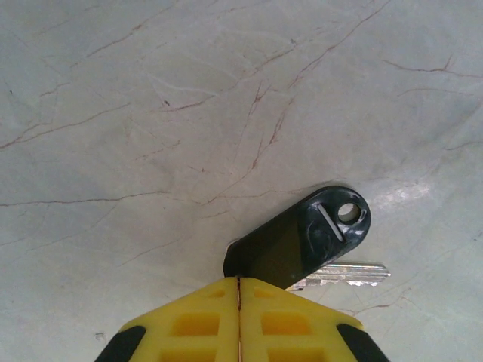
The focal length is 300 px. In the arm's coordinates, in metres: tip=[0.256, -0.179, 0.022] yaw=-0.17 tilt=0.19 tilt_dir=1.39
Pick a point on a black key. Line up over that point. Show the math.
Black key: pixel (298, 240)
Going straight down, the gripper lands at: (239, 282)
Offset right in the image ≈ 0.018 m
Offset up in the image ≈ 0.017 m
Image right, in the arm's axes = (cos(yaw), sin(yaw)) = (cos(-0.17), sin(-0.17)) = (0.986, -0.169)
Image up, in the arm's axes = (-sin(yaw), cos(yaw)) = (0.169, 0.986)
Move = offset right · image right + offset up · image up = 0.018 · (0.986, -0.169) + 0.017 · (0.169, 0.986) = (0.021, 0.014) m
Goal = tip + move = (0.256, -0.179) + (0.021, 0.014) = (0.277, -0.165) m
Distance to move = √(0.021² + 0.014²) = 0.025 m
Lined up before moving (within 0.02 m)? 0.025 ≥ 0.02, so no
